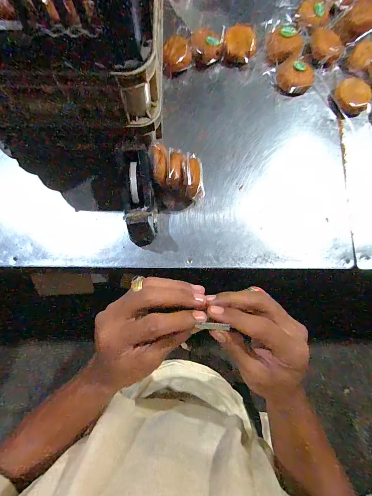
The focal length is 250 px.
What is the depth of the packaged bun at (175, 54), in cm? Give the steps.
Endpoints: (176, 34), (176, 74)
Actual size ≈ 10.7 cm
Size in the image = 74 - 34 = 40 px
Distance from the camera = focal length · actual size / size in the image = 250 · 10.7 / 40 = 66.9 cm
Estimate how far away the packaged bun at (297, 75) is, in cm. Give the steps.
Endpoints: (275, 78), (314, 78)
Actual size ≈ 10.6 cm
Size in the image = 314 - 275 = 39 px
Distance from the camera = focal length · actual size / size in the image = 250 · 10.6 / 39 = 67.9 cm
